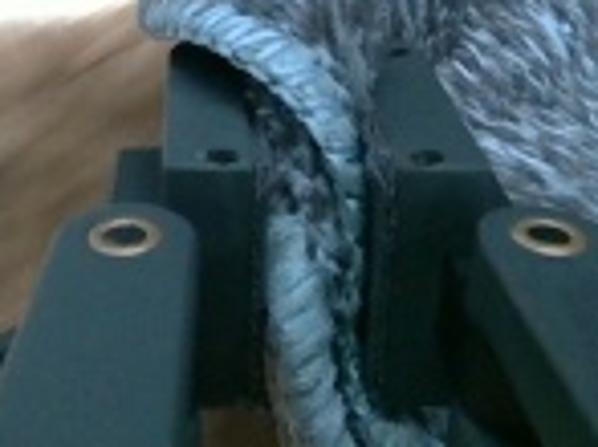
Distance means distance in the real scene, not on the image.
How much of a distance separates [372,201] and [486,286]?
0.02 metres

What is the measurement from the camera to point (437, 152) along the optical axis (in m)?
0.09

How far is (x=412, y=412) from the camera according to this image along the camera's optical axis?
0.307ft

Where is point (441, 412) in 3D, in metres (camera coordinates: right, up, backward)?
(0.014, -0.019, -0.095)

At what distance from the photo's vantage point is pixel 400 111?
9.4cm

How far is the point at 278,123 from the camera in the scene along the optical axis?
0.09 m

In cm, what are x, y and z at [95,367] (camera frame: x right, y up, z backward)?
(-1.4, -1.0, -6.2)

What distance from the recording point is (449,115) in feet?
0.31

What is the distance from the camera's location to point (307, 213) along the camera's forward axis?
92mm

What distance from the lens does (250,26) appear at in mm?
94

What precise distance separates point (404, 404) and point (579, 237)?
0.03 metres

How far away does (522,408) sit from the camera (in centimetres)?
7.5

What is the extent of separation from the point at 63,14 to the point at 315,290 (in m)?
0.22

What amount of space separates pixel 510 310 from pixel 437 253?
0.02m

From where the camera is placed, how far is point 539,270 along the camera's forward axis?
0.07m

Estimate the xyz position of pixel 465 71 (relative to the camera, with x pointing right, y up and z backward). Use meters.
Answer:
(0.027, 0.025, -0.144)

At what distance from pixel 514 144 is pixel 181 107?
2.63 inches
